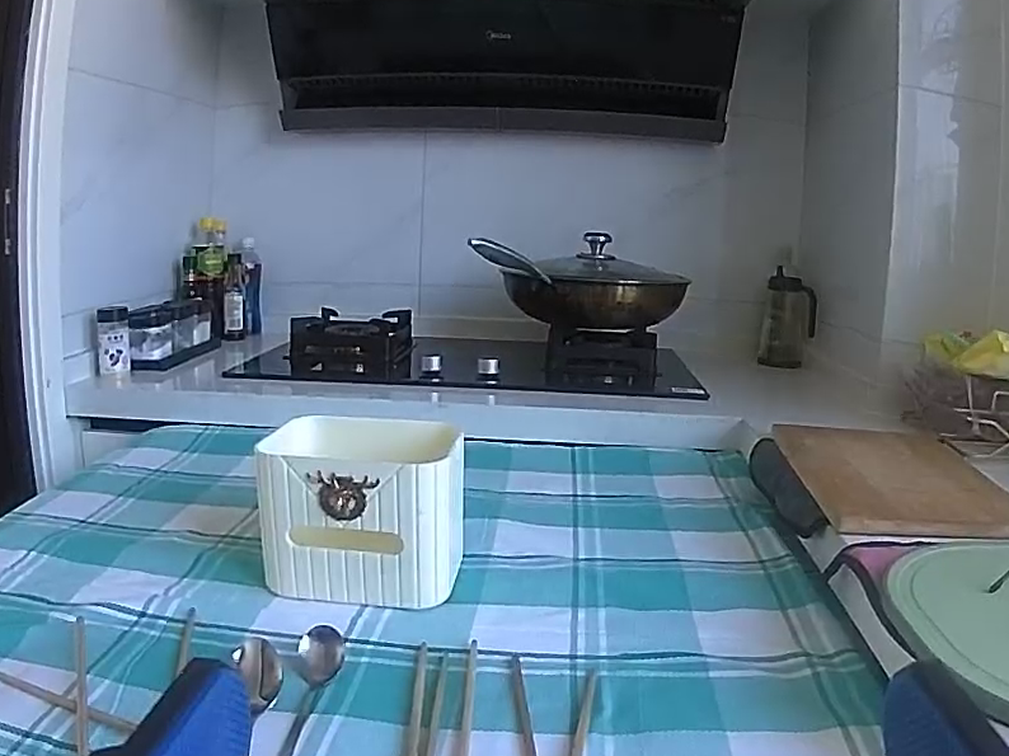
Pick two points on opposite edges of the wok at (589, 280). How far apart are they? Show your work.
Actual span: about 30.4 cm
Opposite edges: (503, 280), (689, 280)
Apparent span = 689 - 503 = 186 px
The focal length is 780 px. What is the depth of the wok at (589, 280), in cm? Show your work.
Distance from the camera = focal length * actual span / apparent span = 780 * 30.4 / 186 = 127.5 cm
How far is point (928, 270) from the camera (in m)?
1.086
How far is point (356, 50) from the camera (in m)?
1.313
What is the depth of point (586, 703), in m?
0.499
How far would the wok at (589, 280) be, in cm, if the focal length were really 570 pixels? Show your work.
Distance from the camera = focal length * actual span / apparent span = 570 * 30.4 / 186 = 93.2 cm
